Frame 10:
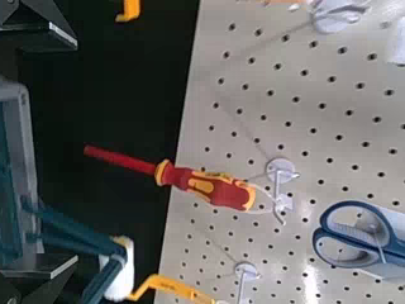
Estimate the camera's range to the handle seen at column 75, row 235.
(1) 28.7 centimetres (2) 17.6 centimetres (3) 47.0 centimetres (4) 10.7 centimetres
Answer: 1
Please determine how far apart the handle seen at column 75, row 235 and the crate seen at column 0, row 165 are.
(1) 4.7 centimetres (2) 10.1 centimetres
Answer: 2
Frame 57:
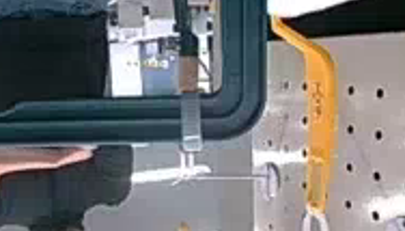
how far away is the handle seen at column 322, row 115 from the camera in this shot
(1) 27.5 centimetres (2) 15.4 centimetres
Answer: 1
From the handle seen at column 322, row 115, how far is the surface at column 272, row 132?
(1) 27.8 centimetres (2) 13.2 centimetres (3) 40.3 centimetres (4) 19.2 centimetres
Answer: 4
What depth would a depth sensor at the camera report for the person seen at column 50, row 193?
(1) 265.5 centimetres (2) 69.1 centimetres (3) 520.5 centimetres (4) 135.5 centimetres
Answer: 4
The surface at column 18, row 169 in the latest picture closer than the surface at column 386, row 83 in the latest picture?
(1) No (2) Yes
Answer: 1
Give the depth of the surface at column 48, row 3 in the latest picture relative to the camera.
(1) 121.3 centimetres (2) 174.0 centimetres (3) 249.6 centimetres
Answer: 1
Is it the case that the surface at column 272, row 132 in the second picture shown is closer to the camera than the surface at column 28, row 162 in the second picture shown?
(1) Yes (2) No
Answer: 1
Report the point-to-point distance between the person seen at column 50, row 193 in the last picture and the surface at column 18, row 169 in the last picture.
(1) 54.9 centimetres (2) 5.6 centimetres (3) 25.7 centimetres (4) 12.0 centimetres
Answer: 4
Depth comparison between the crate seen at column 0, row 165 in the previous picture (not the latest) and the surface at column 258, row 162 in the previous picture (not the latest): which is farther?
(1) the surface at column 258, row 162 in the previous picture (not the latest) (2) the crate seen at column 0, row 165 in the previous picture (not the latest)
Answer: 1
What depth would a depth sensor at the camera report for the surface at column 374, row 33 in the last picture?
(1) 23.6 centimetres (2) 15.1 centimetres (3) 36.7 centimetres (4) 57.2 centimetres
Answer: 3
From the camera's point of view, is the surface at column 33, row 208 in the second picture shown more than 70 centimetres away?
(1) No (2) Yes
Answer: 2
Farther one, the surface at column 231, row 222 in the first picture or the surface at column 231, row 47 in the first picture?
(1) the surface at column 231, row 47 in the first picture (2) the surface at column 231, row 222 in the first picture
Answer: 2
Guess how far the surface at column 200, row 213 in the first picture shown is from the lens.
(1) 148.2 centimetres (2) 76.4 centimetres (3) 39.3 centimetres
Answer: 3
